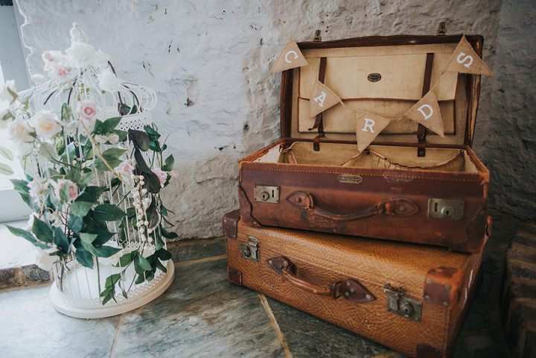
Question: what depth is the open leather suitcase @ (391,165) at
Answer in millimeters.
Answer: 1303 mm

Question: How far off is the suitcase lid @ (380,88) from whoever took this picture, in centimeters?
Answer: 129.0 cm

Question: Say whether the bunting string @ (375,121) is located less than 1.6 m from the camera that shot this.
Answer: Yes

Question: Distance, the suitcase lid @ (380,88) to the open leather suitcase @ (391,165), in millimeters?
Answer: 193 mm

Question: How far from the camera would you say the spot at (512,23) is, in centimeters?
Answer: 140.0 cm

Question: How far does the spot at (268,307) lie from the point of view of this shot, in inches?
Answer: 45.8 in

